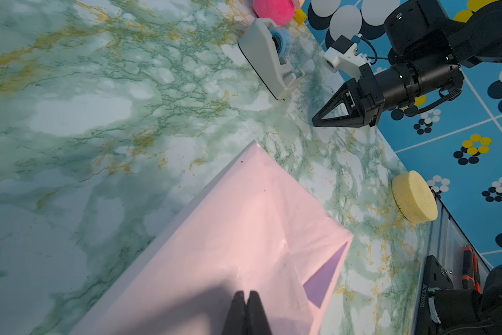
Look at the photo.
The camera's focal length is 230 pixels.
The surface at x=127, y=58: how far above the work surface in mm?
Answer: About 0 millimeters
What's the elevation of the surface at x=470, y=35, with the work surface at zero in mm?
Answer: About 213 millimeters
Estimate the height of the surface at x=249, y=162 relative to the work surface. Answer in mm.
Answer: About 130 millimeters
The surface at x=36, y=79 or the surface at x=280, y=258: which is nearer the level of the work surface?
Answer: The surface at x=36, y=79
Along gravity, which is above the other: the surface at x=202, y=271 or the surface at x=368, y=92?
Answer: The surface at x=202, y=271
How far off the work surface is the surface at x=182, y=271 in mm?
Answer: About 129 millimeters
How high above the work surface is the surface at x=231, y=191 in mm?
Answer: About 129 millimeters
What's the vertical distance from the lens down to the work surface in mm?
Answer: About 222 millimeters
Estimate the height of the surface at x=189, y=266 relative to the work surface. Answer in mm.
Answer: About 129 millimeters
